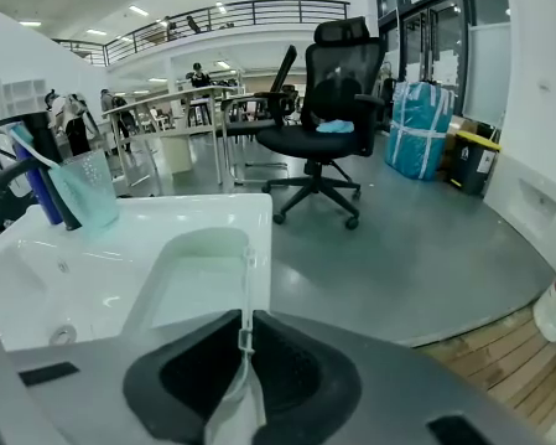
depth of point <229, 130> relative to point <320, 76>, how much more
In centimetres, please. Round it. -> 23 centimeters.
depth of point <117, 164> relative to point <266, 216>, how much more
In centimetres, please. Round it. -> 216 centimeters.
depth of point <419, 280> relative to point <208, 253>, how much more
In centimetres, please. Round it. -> 54 centimeters.
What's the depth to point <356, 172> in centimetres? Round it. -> 168 centimeters.
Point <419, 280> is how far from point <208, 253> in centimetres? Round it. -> 90 centimeters.
